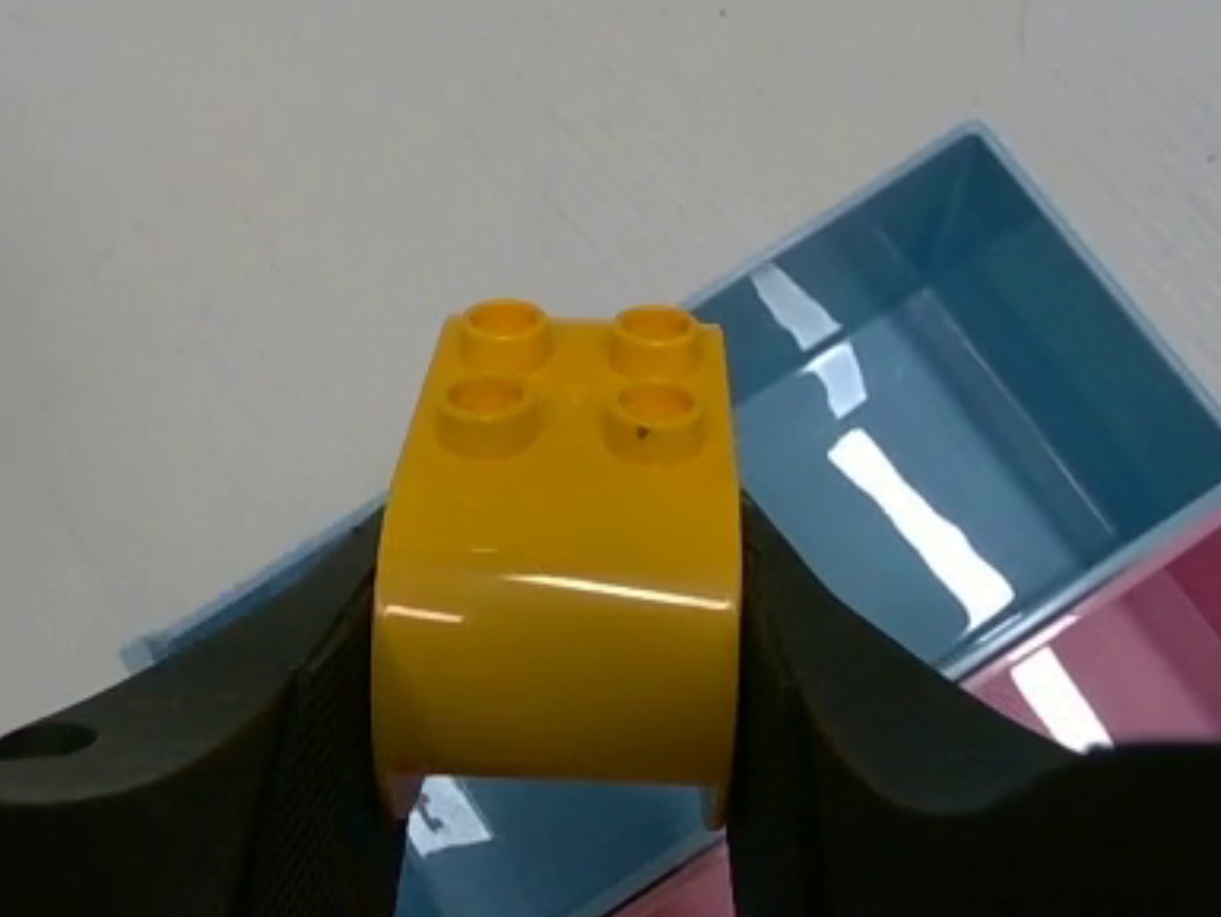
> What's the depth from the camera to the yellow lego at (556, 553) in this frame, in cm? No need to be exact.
11
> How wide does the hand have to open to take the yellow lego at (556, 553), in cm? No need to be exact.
3
